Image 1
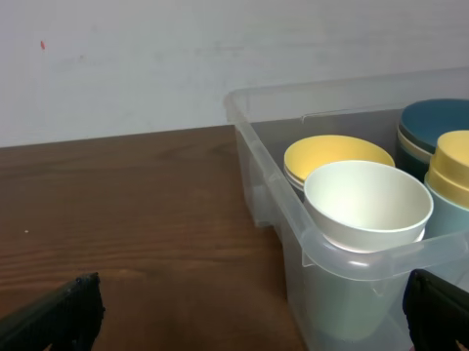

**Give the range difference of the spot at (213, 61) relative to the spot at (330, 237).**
Around 37.5 centimeters

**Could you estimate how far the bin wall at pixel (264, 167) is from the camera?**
Around 22.4 centimeters

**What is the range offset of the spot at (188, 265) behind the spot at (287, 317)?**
Around 5.6 centimeters

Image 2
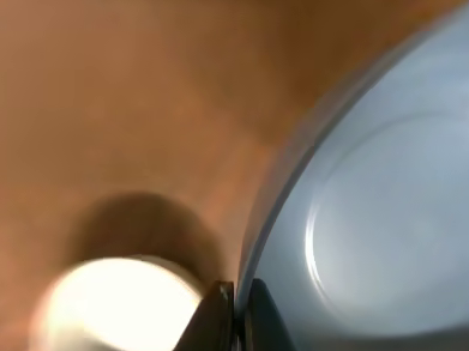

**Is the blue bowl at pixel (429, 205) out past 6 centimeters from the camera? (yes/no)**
Yes

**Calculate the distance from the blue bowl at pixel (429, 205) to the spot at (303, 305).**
Around 5.6 centimeters

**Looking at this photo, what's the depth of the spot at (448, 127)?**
Around 12.8 centimeters

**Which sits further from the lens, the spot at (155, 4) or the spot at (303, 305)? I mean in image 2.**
The spot at (155, 4)

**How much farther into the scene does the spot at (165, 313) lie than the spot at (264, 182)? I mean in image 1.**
Around 6.3 centimeters

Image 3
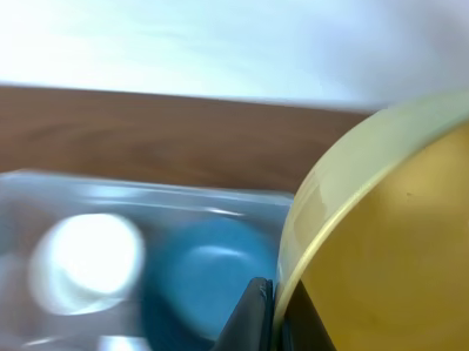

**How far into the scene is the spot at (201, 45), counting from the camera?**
Around 52.3 centimeters

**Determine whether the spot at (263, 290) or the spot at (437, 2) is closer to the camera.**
The spot at (263, 290)

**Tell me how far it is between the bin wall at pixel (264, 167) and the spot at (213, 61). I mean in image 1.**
Around 39.0 centimeters

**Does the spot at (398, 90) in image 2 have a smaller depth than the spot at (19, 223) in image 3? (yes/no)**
Yes

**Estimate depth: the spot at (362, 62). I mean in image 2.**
Around 26.5 centimeters

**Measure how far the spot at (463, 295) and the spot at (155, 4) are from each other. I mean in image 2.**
Around 25.8 centimeters

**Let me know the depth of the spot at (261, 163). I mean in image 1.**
Around 22.9 centimeters

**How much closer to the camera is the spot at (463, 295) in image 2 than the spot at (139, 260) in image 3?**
36.4 centimeters

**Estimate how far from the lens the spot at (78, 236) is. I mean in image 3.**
Around 53.7 centimeters

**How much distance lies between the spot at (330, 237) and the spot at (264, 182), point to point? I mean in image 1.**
Around 5.8 centimeters

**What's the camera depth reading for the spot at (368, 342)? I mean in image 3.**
Around 14.2 centimeters

